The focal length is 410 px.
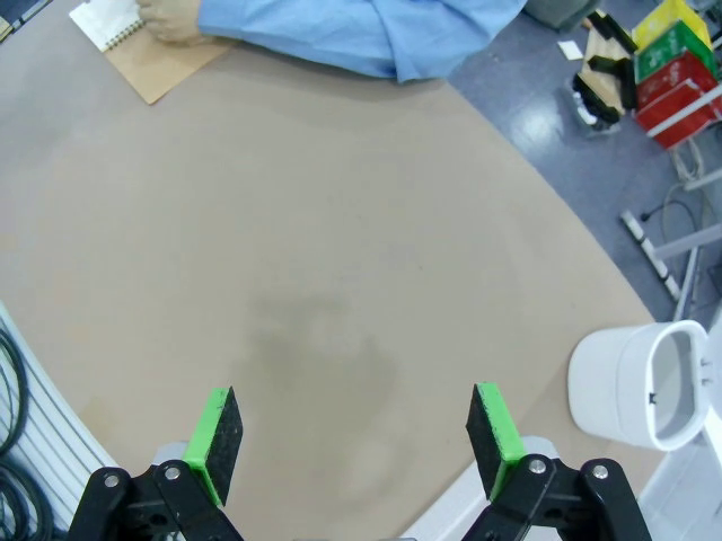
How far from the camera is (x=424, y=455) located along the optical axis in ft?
1.334

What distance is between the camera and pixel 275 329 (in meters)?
0.404

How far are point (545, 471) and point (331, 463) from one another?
1.136 feet

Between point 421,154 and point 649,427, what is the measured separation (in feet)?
1.256

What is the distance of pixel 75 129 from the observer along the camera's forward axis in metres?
0.399

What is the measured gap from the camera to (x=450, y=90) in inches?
18.81

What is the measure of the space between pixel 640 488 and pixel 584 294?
308 millimetres

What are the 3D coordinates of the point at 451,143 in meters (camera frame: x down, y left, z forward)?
(-0.164, -0.109, 0.465)

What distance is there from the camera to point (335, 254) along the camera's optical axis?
0.425 metres

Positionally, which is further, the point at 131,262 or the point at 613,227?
the point at 613,227

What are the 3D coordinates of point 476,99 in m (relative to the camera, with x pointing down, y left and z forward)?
(-0.733, -0.469, 1.507)

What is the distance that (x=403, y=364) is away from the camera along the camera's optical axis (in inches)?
16.45

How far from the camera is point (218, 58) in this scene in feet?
1.438

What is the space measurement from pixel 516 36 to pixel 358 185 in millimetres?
1736

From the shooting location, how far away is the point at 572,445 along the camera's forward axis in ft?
1.418

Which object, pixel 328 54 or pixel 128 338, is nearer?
pixel 128 338

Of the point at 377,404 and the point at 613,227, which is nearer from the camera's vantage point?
the point at 377,404
